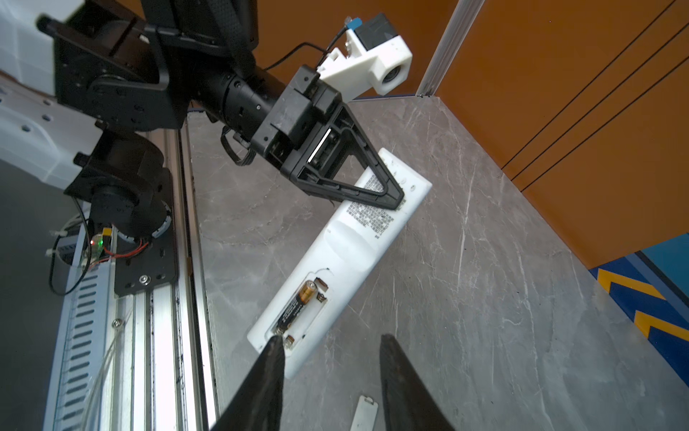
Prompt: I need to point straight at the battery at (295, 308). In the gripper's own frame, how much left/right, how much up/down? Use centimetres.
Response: Move the gripper 3.0 centimetres left and 6.1 centimetres down.

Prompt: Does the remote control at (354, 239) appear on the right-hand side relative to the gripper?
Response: Yep.

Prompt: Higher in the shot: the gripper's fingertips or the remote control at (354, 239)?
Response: In the shot, the remote control at (354, 239) appears higher than the gripper's fingertips.

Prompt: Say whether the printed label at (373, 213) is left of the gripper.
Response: Nope.

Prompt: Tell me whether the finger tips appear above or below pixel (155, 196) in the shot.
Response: The finger tips appear below pixel (155, 196) in the shot.

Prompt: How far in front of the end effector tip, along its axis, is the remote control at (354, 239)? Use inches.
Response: About 3.7 inches along the axis.

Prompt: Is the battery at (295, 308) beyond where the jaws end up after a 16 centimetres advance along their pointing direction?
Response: Nope.

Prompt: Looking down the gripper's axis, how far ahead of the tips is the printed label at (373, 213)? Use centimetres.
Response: 10.2 centimetres.

